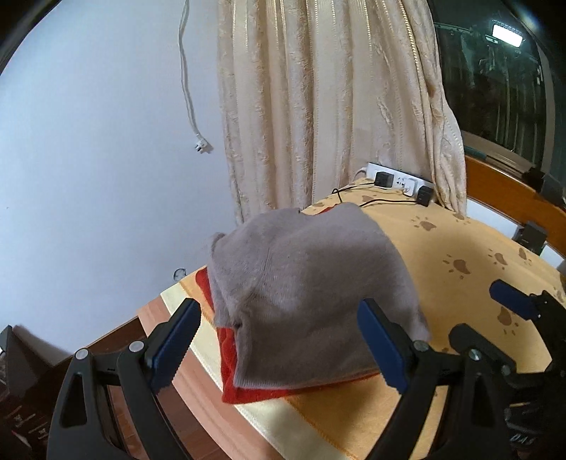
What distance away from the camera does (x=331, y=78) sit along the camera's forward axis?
493mm

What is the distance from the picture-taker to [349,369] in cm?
14.9

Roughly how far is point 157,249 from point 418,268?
1019 mm

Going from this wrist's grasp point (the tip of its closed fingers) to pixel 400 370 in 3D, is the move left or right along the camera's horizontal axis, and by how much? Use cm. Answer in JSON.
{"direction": "right", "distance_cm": 4.5}

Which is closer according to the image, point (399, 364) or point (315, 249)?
point (399, 364)

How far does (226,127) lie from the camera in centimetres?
86.6

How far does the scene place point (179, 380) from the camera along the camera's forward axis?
192mm

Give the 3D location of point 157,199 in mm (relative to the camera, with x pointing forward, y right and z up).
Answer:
(837, -538, 177)

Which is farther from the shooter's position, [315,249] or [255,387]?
[315,249]

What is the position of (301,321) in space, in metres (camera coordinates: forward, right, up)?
(0.177, 0.019, -0.070)

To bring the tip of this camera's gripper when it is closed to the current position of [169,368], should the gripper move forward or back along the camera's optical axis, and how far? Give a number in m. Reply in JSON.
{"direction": "back", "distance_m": 0.063}

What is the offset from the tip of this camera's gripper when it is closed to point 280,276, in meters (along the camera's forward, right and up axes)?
(0.074, 0.002, 0.000)

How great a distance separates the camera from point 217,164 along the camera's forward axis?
965mm

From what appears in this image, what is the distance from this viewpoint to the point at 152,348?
6.5 centimetres

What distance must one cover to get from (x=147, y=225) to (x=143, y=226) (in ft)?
0.077

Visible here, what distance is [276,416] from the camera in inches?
6.36

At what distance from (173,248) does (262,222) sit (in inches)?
33.61

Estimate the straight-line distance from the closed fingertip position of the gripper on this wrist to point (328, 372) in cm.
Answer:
8.2

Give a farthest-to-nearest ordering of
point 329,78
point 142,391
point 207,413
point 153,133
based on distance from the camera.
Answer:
point 153,133 → point 329,78 → point 207,413 → point 142,391

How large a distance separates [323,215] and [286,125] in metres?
0.584

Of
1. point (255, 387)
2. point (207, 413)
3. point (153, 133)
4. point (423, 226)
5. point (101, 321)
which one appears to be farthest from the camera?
point (101, 321)

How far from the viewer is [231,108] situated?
789 millimetres

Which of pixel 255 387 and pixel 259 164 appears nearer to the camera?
pixel 255 387

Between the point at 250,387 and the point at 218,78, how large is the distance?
1.070m

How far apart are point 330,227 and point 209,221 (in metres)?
0.898

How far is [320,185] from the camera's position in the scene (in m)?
0.734

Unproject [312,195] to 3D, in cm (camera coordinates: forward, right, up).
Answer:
(78.3, 12.2, 16.4)
